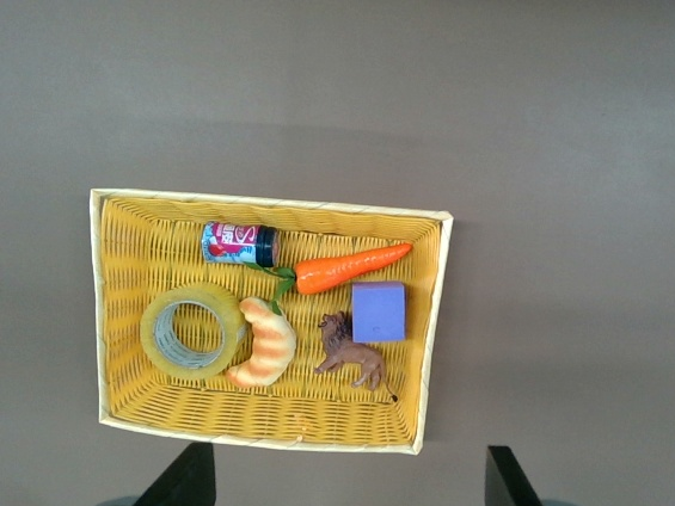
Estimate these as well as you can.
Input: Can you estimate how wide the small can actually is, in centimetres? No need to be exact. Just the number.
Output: 4
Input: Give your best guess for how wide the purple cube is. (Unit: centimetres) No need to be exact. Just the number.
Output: 6
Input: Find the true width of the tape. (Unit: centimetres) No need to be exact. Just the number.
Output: 12
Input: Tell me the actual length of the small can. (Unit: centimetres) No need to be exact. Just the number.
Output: 8
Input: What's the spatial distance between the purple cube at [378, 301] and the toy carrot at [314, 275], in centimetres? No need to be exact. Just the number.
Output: 8
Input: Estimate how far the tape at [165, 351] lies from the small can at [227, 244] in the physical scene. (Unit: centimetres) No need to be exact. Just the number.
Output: 15
